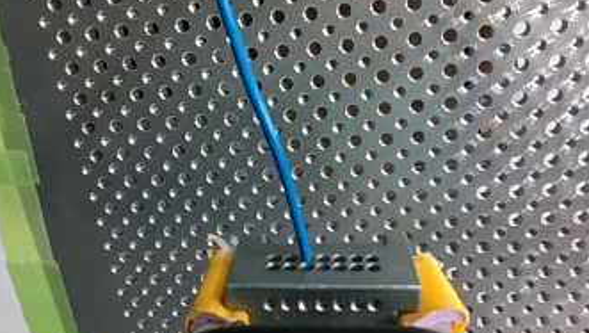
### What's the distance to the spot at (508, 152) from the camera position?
about 33.1 cm

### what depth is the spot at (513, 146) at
about 32.9 cm

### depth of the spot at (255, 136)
about 35.5 cm

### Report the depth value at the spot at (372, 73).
about 32.8 cm

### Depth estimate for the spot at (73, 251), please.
about 41.3 cm

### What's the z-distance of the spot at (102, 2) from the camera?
about 34.2 cm

